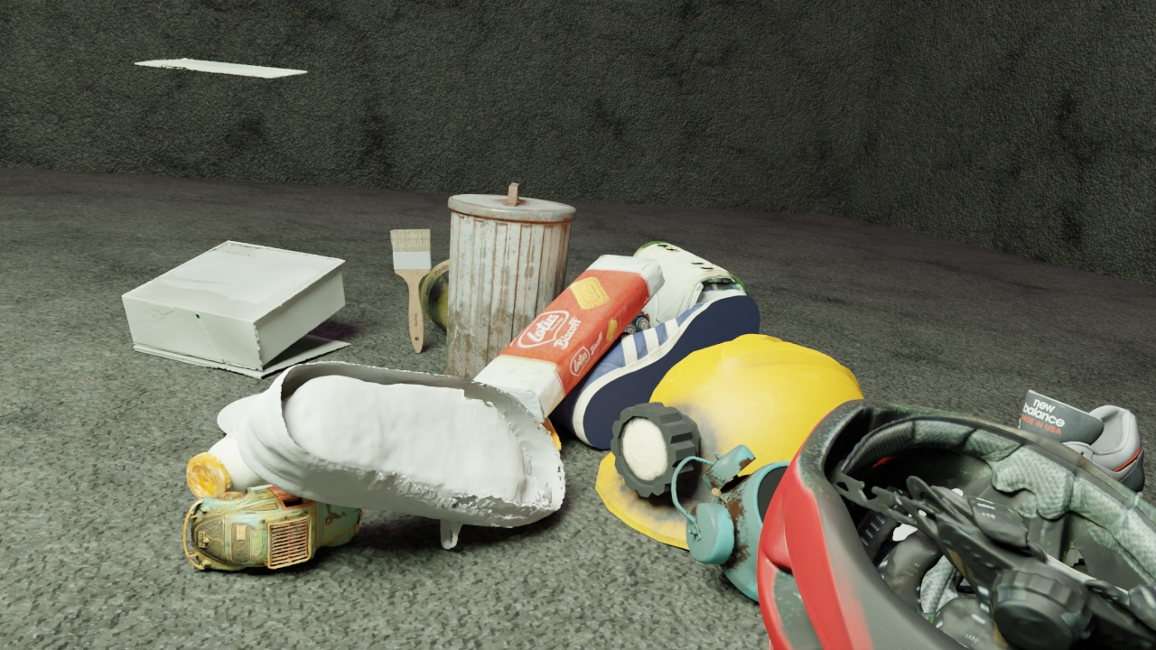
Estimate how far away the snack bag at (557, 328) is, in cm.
76.9
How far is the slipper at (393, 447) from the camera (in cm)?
54.2
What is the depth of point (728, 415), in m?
0.60
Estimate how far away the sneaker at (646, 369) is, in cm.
82.1
